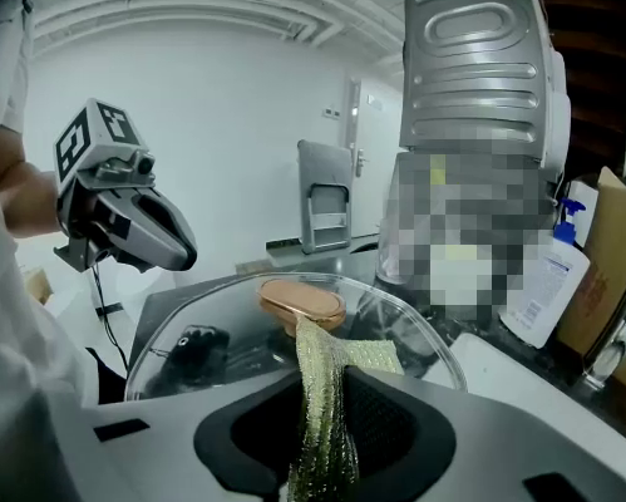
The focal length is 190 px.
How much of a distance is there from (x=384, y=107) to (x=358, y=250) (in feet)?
6.976

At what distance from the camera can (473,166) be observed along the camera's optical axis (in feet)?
1.361

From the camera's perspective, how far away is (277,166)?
1787mm

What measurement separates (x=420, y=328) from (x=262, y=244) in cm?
190.5

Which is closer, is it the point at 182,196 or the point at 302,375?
the point at 302,375

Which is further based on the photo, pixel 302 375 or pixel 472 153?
pixel 472 153

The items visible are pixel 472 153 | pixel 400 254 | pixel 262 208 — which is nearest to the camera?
pixel 400 254

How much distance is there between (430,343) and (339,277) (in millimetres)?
163

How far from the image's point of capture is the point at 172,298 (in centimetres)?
24.2

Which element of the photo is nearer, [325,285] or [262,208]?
[325,285]

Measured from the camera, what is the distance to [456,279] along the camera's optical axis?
214 millimetres

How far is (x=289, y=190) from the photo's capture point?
1.916 meters

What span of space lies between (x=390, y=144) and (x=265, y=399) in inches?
114.23

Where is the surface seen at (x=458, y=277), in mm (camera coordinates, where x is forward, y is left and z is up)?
(211, -196, -33)

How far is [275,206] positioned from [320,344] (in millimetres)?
1921

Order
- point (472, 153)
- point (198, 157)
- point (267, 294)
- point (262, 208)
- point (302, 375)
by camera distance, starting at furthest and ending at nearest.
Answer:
point (262, 208) > point (198, 157) > point (472, 153) > point (267, 294) > point (302, 375)

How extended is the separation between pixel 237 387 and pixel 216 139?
6.255 ft

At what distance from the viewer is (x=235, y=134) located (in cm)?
152.2

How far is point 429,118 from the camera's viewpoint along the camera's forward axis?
1.629ft

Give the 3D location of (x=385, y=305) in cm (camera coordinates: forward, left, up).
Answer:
(23.6, -9.8, -7.3)

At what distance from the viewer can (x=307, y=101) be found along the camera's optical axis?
1696 millimetres

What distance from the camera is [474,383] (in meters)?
0.121

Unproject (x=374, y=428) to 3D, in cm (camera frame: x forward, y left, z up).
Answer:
(5.8, -2.5, -7.5)
